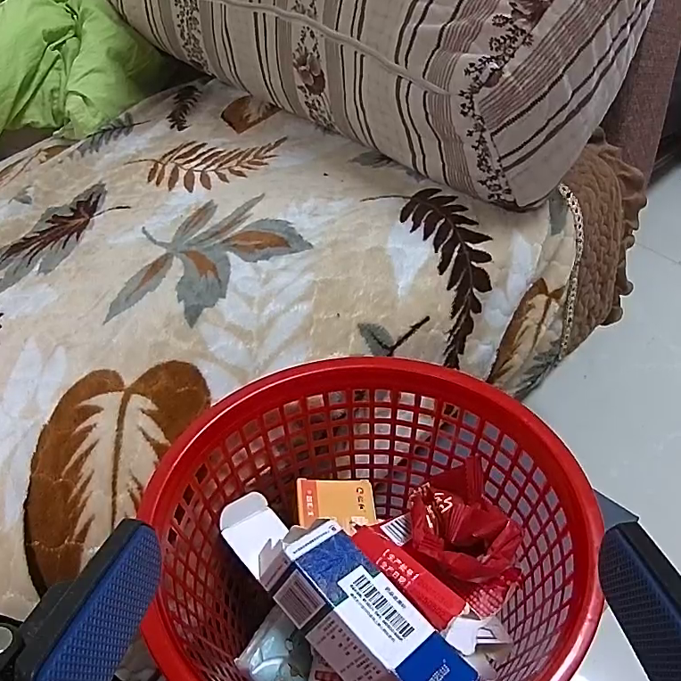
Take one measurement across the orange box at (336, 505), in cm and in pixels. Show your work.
Actual size ≈ 4.6 cm
Endpoints: (296, 505), (374, 506)
Size in the image = √((374 − 296)² + (506 − 505)²) = 78 px
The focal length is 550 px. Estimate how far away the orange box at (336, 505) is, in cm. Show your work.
Distance = focal length × actual size ÷ size in the image = 550 × 4.6 ÷ 78 = 32.4 cm
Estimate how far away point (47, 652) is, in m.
0.063
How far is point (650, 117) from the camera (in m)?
0.622
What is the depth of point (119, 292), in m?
0.353
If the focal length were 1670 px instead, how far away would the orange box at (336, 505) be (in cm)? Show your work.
Distance = focal length × actual size ÷ size in the image = 1670 × 4.6 ÷ 78 = 98.5 cm
